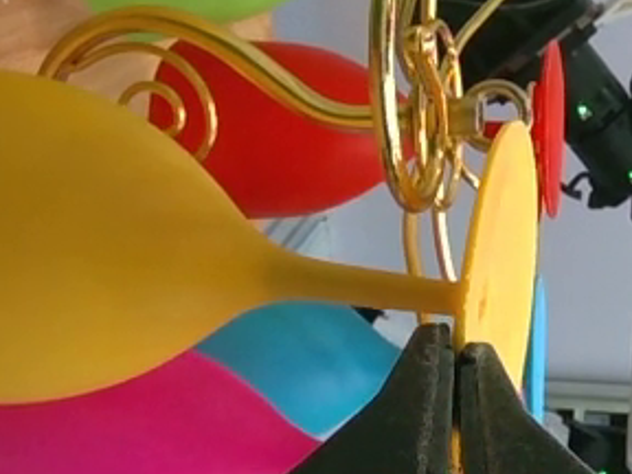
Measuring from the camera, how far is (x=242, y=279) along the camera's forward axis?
164 millimetres

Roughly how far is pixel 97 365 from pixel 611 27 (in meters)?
0.776

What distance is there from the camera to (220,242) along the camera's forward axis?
16.8cm

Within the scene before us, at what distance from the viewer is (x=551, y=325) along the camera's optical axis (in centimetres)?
101.5

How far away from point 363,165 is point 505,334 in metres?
0.208

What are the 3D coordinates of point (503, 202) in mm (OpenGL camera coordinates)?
(36, 7, -163)

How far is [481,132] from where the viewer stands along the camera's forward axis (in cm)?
25.7

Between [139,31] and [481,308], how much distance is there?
17.4 cm

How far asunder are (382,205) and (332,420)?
72.6 cm

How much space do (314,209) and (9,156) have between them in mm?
224

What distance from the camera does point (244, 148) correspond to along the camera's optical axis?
1.210ft

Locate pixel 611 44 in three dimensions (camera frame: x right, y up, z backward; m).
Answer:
(0.300, 0.196, -0.837)

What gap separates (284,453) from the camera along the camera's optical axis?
0.784 ft

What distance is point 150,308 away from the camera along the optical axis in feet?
0.547

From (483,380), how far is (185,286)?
7.3 centimetres

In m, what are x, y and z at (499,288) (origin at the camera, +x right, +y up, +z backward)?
(0.035, -0.010, -0.162)

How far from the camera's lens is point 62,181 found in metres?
0.174

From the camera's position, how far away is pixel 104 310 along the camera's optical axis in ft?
0.549
